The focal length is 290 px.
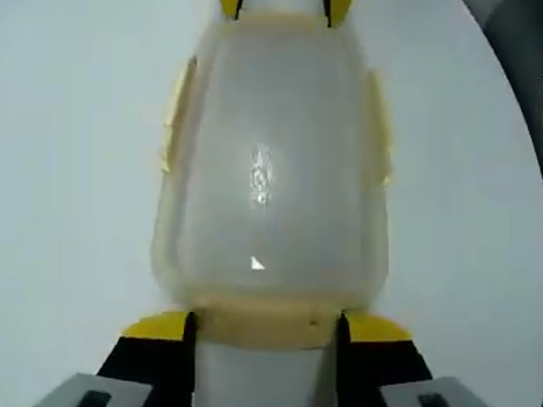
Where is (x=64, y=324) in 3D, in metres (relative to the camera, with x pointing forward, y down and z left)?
(0.120, 0.069, 0.112)

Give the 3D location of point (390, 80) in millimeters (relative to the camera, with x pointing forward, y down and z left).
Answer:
(172, -81, -80)

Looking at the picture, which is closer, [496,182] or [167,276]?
[167,276]

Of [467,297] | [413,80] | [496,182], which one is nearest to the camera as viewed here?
[467,297]

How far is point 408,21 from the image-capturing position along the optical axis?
0.196 meters

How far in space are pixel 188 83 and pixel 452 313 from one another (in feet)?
0.669

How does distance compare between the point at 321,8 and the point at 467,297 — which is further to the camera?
the point at 321,8

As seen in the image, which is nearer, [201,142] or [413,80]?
[201,142]

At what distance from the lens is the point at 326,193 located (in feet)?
0.477

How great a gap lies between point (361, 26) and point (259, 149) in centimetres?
13.6

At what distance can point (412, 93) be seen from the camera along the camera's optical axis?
0.556 ft

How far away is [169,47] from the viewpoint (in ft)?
0.576

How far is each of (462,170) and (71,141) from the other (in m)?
0.248

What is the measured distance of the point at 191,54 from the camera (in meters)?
0.173

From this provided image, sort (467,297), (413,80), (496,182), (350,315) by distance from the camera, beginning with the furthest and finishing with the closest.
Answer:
1. (413,80)
2. (496,182)
3. (467,297)
4. (350,315)

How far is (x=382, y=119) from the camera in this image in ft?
0.527

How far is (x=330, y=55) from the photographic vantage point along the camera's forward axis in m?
0.175

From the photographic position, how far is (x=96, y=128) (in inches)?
6.11

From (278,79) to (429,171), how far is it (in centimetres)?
10.6

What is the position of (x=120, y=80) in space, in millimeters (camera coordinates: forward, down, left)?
(167, -81, 102)

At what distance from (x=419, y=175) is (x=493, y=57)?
183 millimetres

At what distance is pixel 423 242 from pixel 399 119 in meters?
0.076

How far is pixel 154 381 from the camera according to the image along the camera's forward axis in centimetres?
6.4
